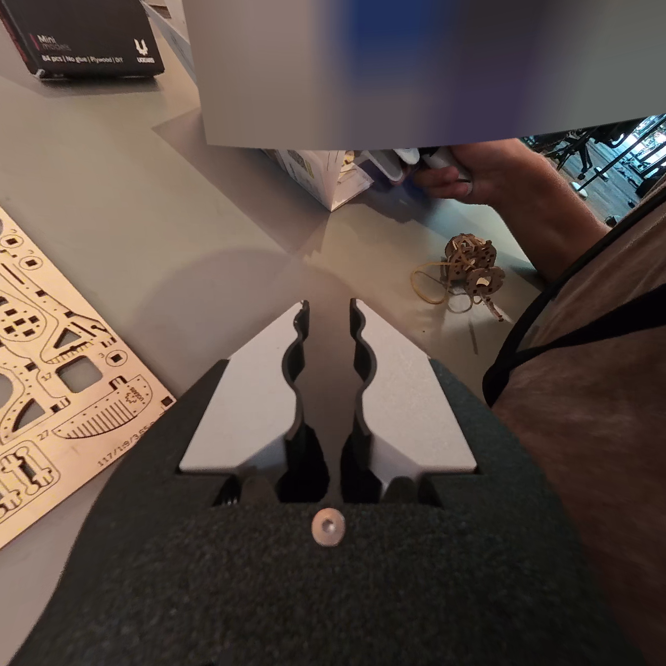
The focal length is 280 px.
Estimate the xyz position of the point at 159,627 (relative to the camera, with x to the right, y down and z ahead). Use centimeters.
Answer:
(-2.4, 4.1, 3.9)

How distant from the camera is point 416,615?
40 mm

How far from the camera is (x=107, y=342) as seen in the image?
0.150 m

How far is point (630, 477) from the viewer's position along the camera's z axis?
137mm

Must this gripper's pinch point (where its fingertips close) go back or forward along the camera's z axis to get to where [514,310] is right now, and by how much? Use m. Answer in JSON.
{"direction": "forward", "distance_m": 0.167}

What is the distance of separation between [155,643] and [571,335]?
0.253 metres

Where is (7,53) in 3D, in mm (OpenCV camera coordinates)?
(-244, -209, 209)

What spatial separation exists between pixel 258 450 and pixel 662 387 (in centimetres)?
20.0

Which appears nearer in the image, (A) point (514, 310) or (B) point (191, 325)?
(B) point (191, 325)

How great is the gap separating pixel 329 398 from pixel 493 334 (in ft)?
0.650

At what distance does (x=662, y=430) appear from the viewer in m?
0.135

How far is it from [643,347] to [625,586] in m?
0.119

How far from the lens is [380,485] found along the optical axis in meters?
0.175

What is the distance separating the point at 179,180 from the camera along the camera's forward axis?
220 mm

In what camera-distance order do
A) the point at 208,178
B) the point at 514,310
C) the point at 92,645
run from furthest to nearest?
the point at 514,310
the point at 208,178
the point at 92,645

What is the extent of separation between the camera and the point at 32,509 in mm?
113

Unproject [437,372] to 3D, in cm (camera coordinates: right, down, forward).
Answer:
(3.4, 1.3, 9.1)

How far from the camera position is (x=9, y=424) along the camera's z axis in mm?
121

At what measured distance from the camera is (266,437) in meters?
0.069

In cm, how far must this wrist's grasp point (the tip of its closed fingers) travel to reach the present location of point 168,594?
12.5

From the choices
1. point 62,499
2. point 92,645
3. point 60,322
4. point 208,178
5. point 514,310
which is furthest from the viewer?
point 514,310

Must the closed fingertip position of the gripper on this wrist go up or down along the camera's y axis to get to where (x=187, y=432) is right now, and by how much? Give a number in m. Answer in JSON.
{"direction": "down", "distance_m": 0.040}

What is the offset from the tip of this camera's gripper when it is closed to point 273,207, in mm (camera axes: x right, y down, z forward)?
(-53, -96, 94)

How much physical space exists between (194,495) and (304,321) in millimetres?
73

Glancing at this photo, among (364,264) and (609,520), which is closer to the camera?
(609,520)

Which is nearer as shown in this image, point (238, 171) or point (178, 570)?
point (178, 570)

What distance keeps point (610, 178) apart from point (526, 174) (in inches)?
204.78
